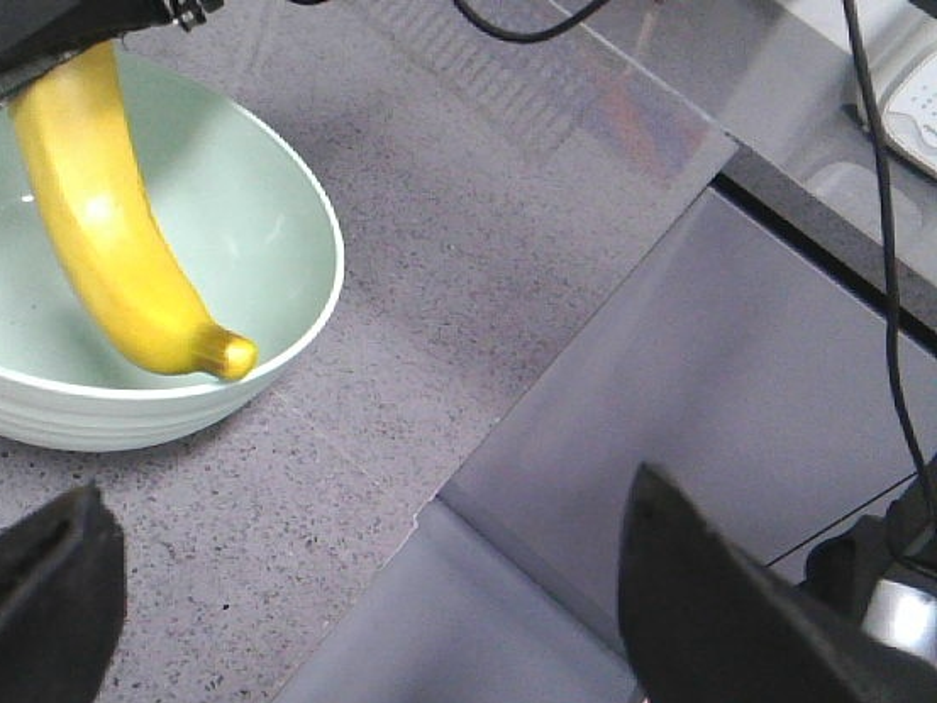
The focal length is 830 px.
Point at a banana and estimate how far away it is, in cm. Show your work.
Position in the image: (68, 119)
Opposite edges: (48, 74), (190, 372)
Size in the image = sqrt((190 - 48)^2 + (372 - 74)^2) = 330 px
Physical size: about 11.4 cm
Distance = focal length * physical size / size in the image = 830 * 11.4 / 330 = 28.7 cm
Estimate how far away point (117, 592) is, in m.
0.104
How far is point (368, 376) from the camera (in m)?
0.455
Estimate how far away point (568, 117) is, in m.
0.756
